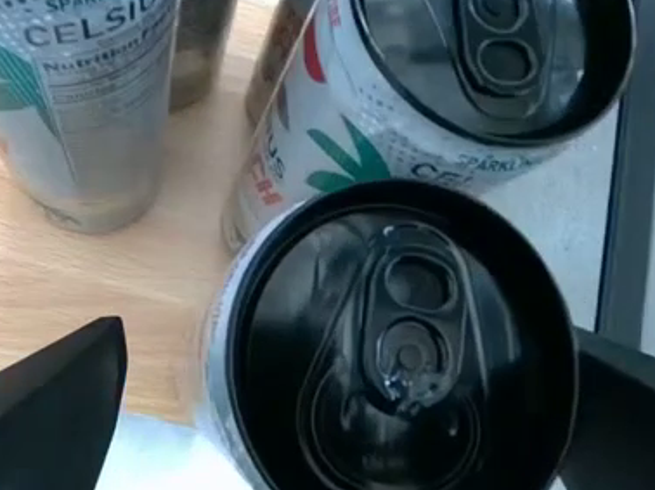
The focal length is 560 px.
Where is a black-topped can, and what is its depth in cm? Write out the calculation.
Pixel: (387, 378)
Opposite edges: (227, 280), (563, 453)
Apparent span = √((563 - 227)² + (453 - 280)²) = 378 px
Actual span ≈ 5.8 cm
Distance = focal length × actual span / apparent span = 560 × 5.8 / 378 = 8.6 cm
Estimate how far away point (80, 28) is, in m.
0.096
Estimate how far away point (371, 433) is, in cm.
8.6
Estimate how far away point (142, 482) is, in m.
0.258
